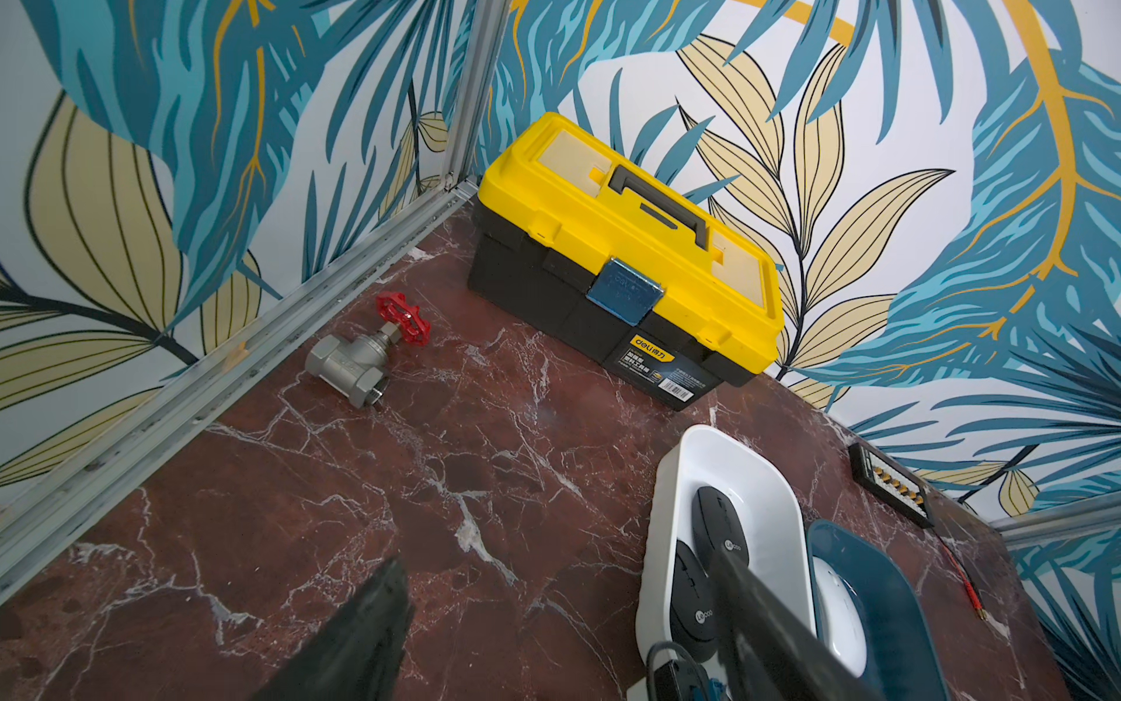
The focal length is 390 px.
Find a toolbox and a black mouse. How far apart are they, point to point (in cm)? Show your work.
Toolbox: at (601, 256), depth ≈ 39.3 cm
Black mouse: at (718, 529), depth ≈ 43.1 cm
Gap across the image ≈ 30.3 cm
Depth gap = 43.1 - 39.3 = 3.8 cm
Total distance = sqrt(gap across the image^2 + depth gap^2) = sqrt(30.3^2 + 3.8^2) = 30.5 cm
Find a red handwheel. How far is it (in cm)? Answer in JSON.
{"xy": [394, 310], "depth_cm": 39.3}
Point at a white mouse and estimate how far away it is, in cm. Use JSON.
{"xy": [842, 629], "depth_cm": 42.9}
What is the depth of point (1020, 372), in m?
0.588
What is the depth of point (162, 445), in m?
0.294
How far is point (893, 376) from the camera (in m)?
0.654
